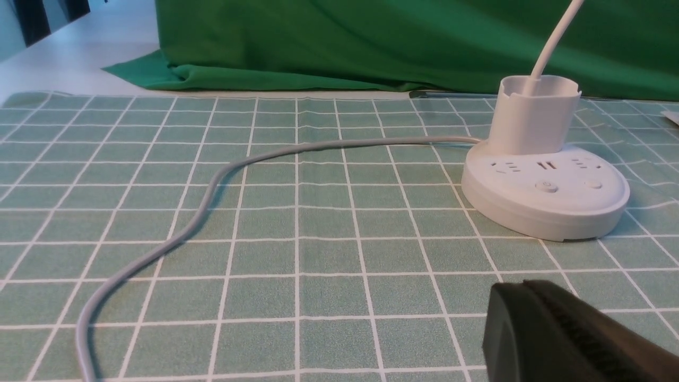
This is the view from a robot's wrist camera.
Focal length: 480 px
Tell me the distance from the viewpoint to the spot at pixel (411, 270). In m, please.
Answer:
0.35 metres from the camera.
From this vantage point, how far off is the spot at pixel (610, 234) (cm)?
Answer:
Estimated at 39 centimetres.
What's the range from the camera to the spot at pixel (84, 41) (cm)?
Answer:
Roughly 77 centimetres from the viewpoint.
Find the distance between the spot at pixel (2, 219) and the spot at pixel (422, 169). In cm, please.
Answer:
36 centimetres
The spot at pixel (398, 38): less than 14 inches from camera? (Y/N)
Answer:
N
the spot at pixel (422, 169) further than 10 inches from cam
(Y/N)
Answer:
Y
